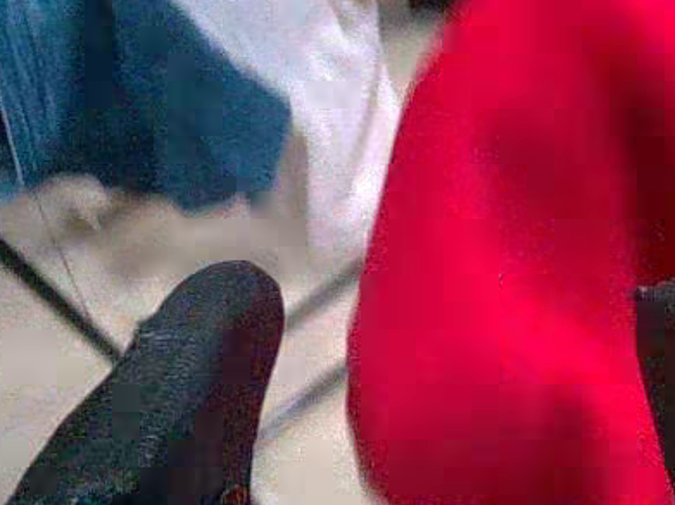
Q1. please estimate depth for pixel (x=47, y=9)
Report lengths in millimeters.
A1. approx. 515 millimeters

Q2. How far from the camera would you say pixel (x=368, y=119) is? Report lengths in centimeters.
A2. approx. 75 centimeters

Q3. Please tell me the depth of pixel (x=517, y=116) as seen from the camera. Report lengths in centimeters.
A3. approx. 12 centimeters

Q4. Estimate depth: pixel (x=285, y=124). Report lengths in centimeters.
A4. approx. 68 centimeters

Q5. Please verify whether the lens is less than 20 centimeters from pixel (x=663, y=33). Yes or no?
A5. yes

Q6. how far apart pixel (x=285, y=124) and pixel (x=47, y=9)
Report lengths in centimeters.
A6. approx. 23 centimeters

